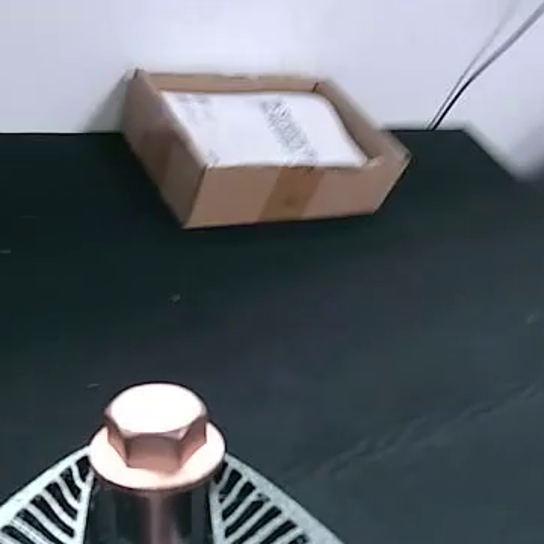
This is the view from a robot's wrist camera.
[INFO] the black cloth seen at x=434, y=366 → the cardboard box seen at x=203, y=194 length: 7.2 inches
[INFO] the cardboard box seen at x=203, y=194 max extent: 8.0 inches
